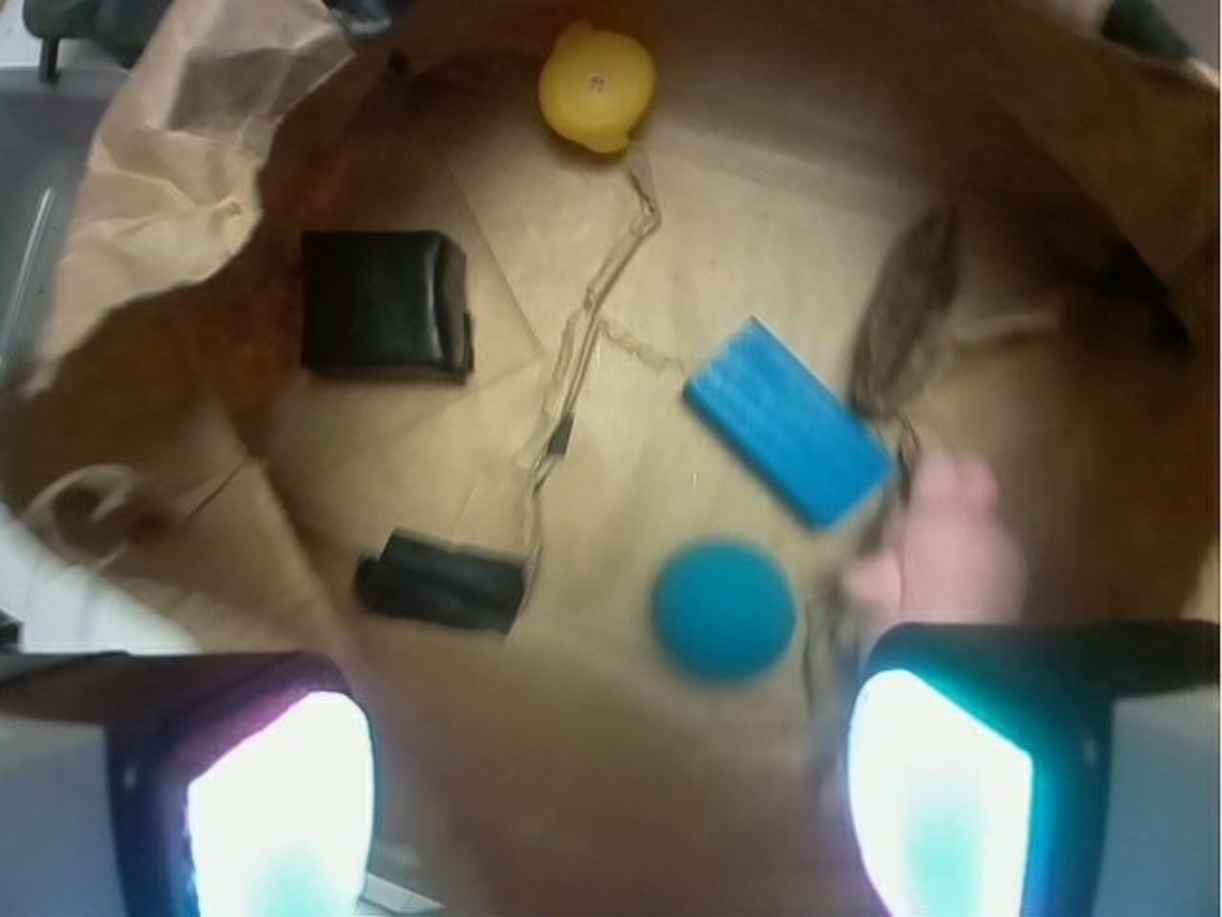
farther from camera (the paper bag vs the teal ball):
The teal ball
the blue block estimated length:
6 centimetres
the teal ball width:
4 centimetres
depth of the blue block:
19 centimetres
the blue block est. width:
3 centimetres
